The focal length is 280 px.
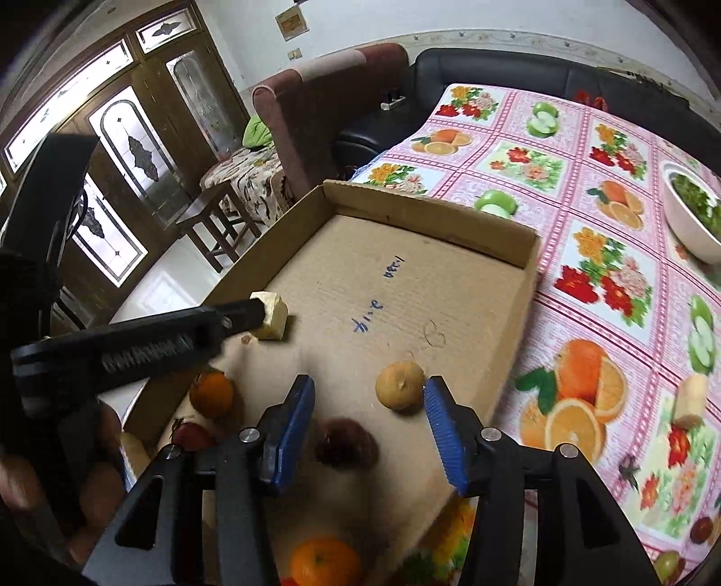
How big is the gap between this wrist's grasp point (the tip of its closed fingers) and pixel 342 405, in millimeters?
42

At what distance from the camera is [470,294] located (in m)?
0.186

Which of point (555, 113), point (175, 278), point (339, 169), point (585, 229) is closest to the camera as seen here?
point (585, 229)

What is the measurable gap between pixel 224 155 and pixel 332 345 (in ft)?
10.512

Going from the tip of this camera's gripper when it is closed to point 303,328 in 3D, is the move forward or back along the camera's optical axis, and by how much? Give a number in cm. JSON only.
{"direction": "forward", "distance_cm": 7.2}

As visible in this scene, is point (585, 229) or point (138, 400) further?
point (585, 229)

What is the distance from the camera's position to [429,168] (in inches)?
11.45

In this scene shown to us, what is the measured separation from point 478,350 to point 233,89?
344.3 centimetres

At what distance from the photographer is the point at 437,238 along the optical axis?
22.2 cm

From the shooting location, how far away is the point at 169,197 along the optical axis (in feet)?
7.014

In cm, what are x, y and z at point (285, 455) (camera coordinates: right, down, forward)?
(-2.4, 4.2, 7.0)

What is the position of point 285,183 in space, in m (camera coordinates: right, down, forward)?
(-0.435, -0.669, 1.308)

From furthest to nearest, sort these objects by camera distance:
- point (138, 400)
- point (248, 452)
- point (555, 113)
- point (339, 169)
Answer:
point (339, 169) > point (555, 113) > point (138, 400) > point (248, 452)

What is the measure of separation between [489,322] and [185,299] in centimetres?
209.9

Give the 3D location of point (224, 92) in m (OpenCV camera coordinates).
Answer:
(-1.547, -2.346, 1.982)

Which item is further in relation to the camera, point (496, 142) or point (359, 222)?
point (496, 142)

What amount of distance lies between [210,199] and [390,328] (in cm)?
162.1

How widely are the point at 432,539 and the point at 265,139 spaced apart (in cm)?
246.1

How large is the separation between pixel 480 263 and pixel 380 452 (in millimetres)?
151

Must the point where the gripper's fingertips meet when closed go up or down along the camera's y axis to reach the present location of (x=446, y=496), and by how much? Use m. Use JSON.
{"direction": "down", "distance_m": 0.041}

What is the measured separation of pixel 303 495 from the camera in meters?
0.134

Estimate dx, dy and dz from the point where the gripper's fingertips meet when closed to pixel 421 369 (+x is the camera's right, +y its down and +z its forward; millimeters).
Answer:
(28, -4, 20)

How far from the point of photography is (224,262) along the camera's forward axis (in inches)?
67.60

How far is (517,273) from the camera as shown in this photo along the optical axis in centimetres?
18.7

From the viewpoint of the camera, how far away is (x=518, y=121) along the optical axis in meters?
0.288

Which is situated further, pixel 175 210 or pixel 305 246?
pixel 175 210

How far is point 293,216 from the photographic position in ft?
0.786
